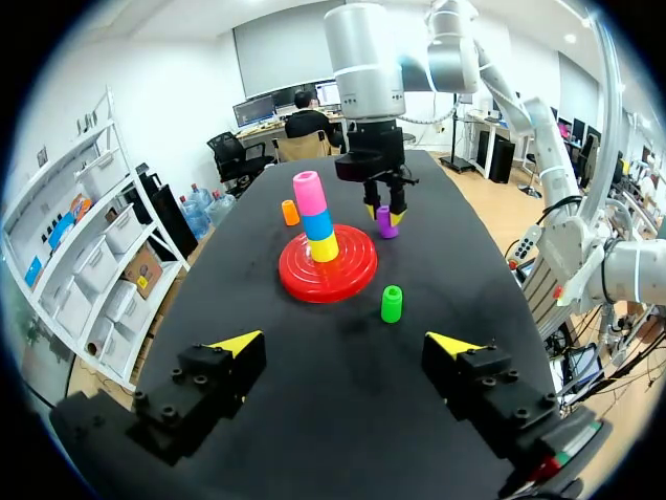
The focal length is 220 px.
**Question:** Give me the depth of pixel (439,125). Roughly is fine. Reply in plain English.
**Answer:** Roughly 2573 millimeters from the viewpoint.

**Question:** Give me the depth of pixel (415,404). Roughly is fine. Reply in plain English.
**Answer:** Roughly 194 millimeters from the viewpoint.

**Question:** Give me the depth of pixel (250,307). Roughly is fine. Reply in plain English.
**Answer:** Roughly 341 millimeters from the viewpoint.

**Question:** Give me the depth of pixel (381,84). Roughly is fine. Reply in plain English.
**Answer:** Roughly 219 millimeters from the viewpoint.

